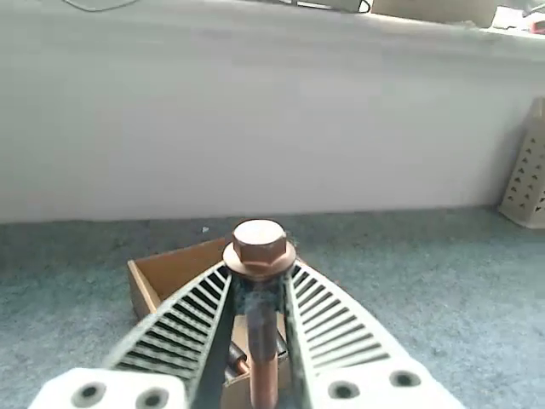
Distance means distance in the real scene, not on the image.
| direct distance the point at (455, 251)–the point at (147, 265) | 404 mm |
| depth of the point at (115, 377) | 74 mm |
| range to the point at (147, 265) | 367 mm |
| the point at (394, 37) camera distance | 467 mm |
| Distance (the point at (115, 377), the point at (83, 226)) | 468 mm |
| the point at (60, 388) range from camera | 71 mm |
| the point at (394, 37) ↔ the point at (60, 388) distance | 497 mm |
